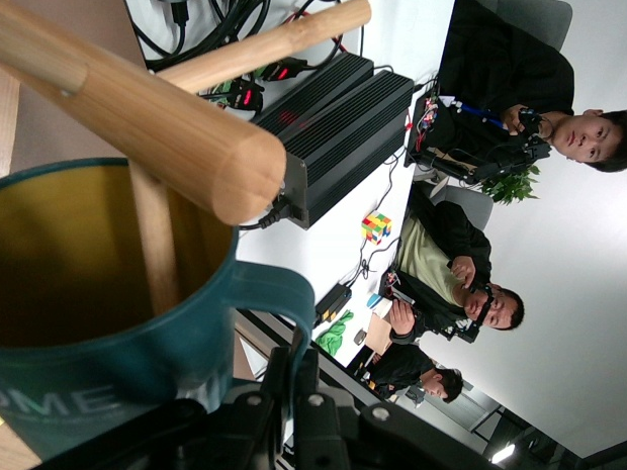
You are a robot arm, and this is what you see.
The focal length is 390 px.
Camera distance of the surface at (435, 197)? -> The surface at (435, 197) sits 1.953 meters from the camera.
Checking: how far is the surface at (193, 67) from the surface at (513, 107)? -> A straight line from the surface at (193, 67) to the surface at (513, 107) would be 1.534 meters long.
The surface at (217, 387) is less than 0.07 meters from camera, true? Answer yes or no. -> No.
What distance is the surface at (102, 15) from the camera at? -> The distance from the camera to the surface at (102, 15) comes out to 0.317 meters.
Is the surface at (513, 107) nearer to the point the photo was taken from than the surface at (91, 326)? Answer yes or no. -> No.
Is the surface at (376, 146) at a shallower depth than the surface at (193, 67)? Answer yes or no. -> No.
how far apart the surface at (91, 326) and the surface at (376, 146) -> The estimated distance from the surface at (376, 146) to the surface at (91, 326) is 0.482 meters.
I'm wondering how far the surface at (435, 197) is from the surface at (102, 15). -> In the real scene, the surface at (102, 15) and the surface at (435, 197) are separated by 1.812 meters, point to point.
